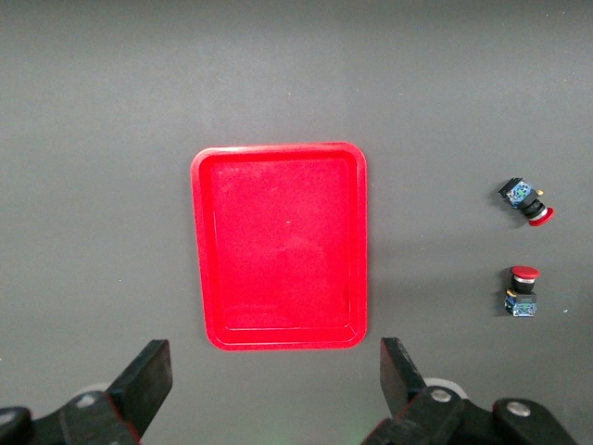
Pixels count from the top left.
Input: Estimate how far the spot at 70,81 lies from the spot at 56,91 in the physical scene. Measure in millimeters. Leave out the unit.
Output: 29
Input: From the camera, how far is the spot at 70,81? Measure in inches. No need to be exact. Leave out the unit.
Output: 22
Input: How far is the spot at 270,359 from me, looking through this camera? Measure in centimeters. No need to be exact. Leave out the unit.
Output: 63
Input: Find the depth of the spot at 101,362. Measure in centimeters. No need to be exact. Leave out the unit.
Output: 64
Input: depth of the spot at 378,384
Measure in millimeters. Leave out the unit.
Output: 640
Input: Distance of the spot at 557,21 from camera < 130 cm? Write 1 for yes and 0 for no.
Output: 1
